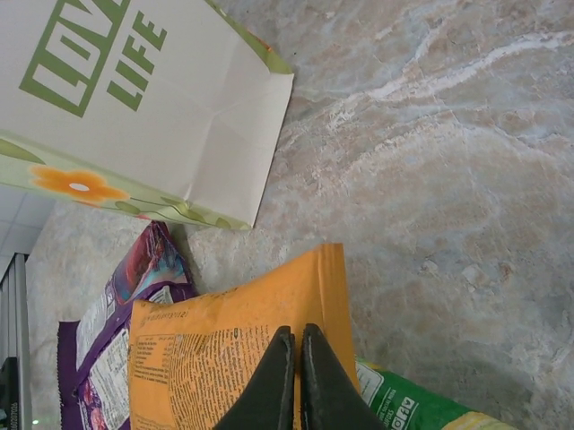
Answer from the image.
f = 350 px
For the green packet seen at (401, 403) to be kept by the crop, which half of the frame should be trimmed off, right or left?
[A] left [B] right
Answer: A
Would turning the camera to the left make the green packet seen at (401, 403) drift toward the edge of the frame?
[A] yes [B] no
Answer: A
